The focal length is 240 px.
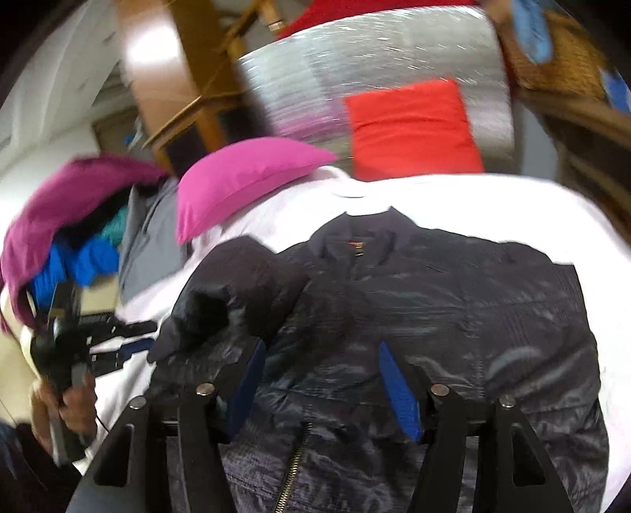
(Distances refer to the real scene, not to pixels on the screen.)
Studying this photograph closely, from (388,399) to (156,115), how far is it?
1.237m

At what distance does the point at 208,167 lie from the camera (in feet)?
1.656

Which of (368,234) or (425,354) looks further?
(368,234)

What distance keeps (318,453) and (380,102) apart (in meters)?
0.893

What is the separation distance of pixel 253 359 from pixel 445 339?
156 mm

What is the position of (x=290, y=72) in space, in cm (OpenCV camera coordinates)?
(-10.7, -78.4, 67.4)

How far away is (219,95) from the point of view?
0.705 metres

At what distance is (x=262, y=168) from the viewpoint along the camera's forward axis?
1.571 ft

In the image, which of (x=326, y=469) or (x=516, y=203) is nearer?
(x=326, y=469)

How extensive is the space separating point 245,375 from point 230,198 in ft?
1.590

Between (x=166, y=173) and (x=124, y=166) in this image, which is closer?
(x=124, y=166)

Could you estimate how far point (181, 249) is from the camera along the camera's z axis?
1.973 feet

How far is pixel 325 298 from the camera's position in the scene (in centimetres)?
27.1

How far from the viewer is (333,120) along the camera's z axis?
0.795 metres

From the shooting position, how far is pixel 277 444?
0.165 metres

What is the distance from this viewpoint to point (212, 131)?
73.7 centimetres

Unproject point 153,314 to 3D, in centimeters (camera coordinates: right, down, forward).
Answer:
(-35.6, 7.8, 43.2)
